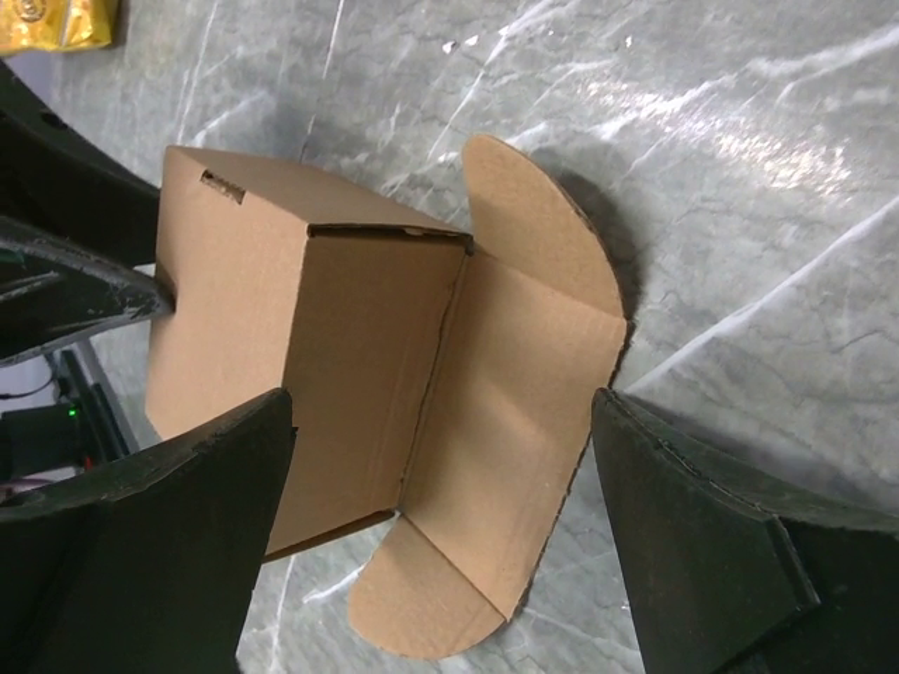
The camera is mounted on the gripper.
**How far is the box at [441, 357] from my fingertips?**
The fingertips are 0.037 m from the box at [441, 357].

